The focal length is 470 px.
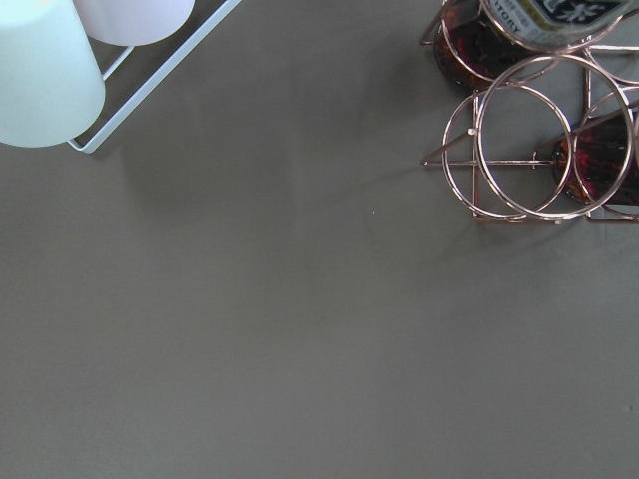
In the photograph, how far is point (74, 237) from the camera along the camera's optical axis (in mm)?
355

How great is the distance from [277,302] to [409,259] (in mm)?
109

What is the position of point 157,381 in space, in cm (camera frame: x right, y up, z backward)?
(-12.5, -11.0, -36.0)

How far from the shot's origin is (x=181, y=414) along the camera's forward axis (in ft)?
1.18

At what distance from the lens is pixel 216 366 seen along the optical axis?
0.36m

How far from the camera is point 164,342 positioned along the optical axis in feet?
1.18

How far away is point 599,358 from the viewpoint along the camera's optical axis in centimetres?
37.4

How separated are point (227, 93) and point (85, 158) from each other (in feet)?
0.39

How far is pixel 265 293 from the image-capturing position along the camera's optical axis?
0.36 m

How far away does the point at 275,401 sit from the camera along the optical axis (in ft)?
1.19

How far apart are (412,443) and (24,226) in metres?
0.34

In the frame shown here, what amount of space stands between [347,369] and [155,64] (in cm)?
27.6

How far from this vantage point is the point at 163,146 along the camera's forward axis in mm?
357

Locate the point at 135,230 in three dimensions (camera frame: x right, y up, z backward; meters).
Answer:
(-0.141, 0.007, -0.357)

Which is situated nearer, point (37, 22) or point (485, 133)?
point (37, 22)

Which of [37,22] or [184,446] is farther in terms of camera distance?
[184,446]

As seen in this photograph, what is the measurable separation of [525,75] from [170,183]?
0.29 metres

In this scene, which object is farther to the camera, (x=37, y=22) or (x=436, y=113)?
(x=436, y=113)

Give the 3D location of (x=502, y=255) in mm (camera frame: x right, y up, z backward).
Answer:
(145, -13, -369)

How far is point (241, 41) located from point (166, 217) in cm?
14.7

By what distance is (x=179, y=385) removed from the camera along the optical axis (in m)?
0.36
